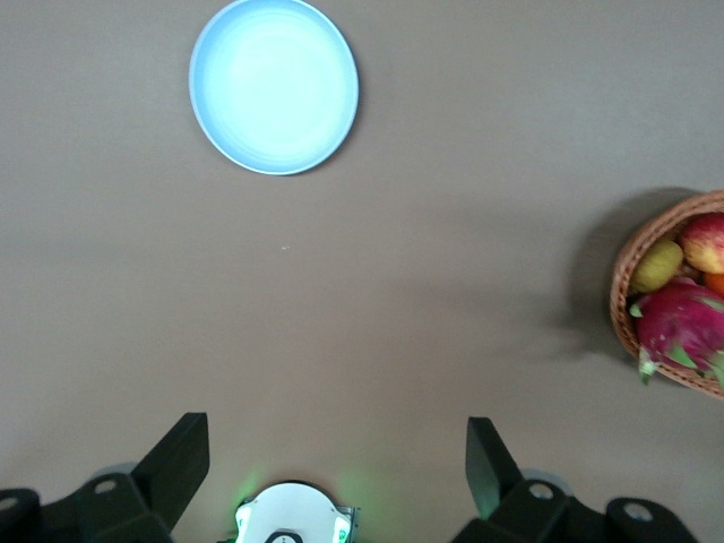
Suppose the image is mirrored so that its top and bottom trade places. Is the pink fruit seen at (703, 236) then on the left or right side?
Right.
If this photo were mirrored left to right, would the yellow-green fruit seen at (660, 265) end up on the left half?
Yes.
